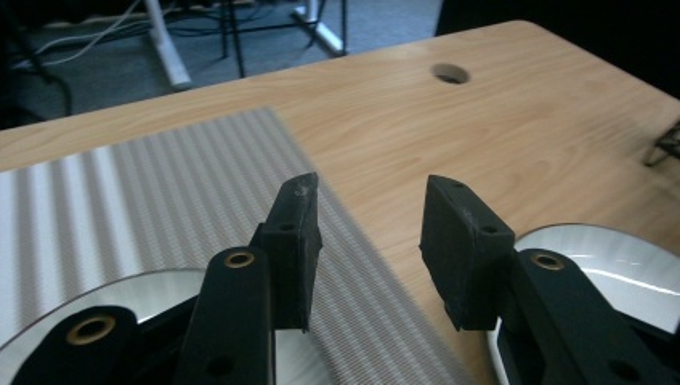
1. Measure the larger plate seen at 616,257 to the point at 124,246, straight line. Give it in metres.
0.346
2. Measure the point at 68,251 to the point at 562,135, straight line. Give it in metres.
0.461
3. Measure the point at 63,217 to the point at 587,20, straight line. Give it in metres.
1.535
4. Measure the point at 388,230 to the point at 456,238, straight line. Give it in metres.
0.191
